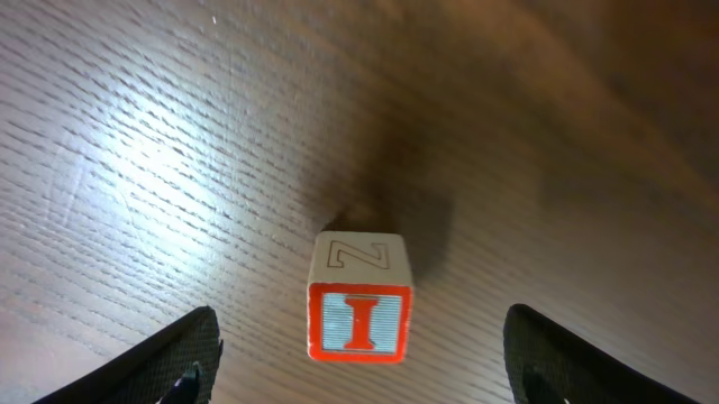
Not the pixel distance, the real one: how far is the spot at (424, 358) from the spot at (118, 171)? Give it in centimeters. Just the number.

13.6

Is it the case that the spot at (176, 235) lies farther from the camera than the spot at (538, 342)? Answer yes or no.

Yes

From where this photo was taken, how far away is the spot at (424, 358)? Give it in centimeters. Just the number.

15.3

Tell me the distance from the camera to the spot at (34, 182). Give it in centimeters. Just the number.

12.2

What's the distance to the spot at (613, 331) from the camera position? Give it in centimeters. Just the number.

14.7

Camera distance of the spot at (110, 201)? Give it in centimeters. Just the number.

12.5

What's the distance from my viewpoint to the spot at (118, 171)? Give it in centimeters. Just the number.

12.1

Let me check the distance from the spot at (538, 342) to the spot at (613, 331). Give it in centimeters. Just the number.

10.4

